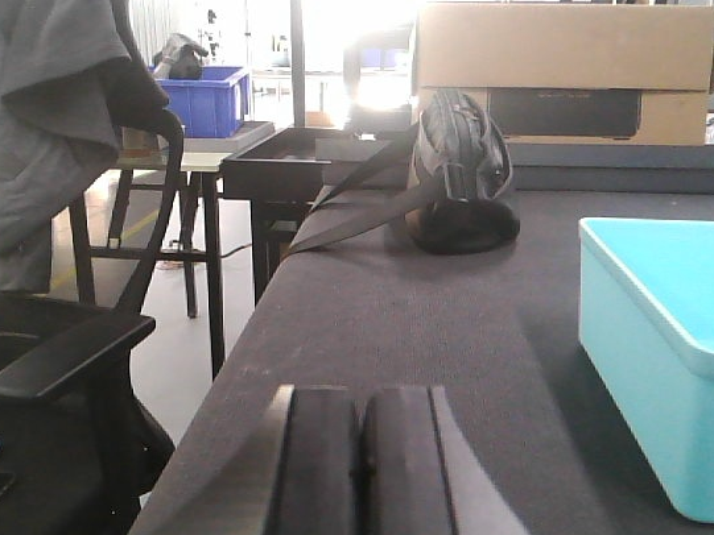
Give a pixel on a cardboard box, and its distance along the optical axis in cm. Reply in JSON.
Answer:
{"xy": [560, 67], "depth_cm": 109.7}

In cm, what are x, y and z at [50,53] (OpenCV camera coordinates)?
(-47.7, -33.5, 100.5)

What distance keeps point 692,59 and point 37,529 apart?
1.183 m

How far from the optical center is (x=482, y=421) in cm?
43.2

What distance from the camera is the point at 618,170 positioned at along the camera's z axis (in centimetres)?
108.1

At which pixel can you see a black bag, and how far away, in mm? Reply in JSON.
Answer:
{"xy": [461, 181], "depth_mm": 752}

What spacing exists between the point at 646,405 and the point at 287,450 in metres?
0.348

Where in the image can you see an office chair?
[46, 339]

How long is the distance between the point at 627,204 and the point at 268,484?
0.966 meters

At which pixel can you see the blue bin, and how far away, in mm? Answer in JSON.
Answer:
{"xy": [688, 364], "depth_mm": 321}

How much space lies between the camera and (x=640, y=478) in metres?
0.373

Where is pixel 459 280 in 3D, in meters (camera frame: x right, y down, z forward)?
(0.107, 0.013, 0.682)

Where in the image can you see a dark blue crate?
[213,99]

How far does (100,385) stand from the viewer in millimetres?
823

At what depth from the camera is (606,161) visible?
109.2cm

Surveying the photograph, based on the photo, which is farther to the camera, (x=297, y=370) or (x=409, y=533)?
(x=297, y=370)

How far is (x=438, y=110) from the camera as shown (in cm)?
82.3

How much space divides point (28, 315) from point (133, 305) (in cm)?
18.0

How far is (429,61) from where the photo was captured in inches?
44.55

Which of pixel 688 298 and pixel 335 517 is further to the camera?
pixel 688 298

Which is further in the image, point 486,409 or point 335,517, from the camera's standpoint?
point 486,409

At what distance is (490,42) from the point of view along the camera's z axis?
3.637 ft
